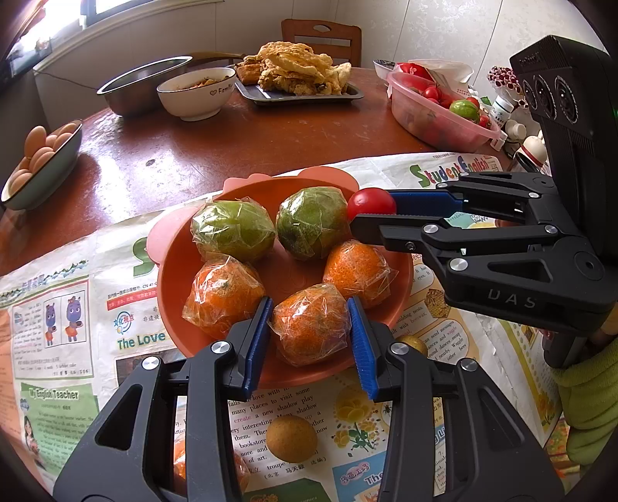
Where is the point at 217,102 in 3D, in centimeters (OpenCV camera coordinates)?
(-12.1, -19.0, 25.5)

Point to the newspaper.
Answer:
[58, 348]

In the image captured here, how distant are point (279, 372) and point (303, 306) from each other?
0.04 metres

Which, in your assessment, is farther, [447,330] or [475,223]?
[475,223]

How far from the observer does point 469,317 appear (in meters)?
0.15

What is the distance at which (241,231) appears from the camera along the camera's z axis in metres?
0.13

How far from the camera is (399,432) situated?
0.144 feet

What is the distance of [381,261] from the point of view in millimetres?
125

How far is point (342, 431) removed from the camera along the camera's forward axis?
104 millimetres

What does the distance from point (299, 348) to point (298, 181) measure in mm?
121

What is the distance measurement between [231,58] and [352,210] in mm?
1072

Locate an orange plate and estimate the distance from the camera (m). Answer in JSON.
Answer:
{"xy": [174, 278], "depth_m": 0.121}

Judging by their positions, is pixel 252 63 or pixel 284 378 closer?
pixel 284 378

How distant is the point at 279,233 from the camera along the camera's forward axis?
14.7 centimetres

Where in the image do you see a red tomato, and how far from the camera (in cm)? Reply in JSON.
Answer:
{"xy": [371, 203], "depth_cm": 13.4}

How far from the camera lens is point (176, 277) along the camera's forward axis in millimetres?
123

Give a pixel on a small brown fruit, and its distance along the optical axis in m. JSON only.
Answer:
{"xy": [292, 438], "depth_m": 0.084}

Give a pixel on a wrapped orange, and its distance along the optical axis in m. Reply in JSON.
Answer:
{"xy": [309, 324], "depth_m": 0.100}

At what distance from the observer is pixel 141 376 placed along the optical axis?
55mm

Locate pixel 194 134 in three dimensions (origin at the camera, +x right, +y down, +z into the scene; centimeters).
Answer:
(-14.4, -14.1, 25.0)

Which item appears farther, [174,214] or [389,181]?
[389,181]

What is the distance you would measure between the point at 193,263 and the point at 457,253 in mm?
142
